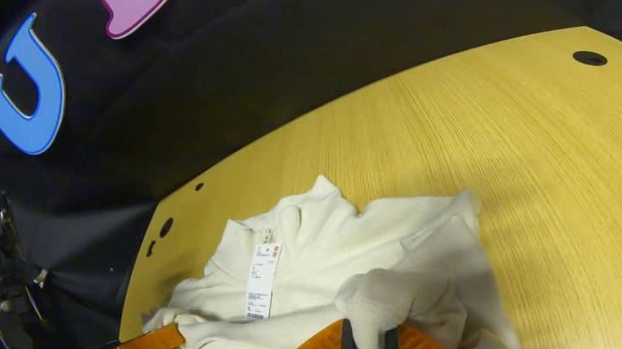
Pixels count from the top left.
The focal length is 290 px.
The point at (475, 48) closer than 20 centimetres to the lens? Nope.
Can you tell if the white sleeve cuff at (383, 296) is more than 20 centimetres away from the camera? Nope.
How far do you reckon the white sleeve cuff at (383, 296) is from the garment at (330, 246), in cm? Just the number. 11
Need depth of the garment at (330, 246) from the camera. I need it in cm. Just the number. 24
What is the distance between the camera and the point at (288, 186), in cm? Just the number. 38
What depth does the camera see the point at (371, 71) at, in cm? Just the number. 41
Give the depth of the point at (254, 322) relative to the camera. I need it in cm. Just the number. 21
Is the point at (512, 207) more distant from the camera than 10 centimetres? Yep.
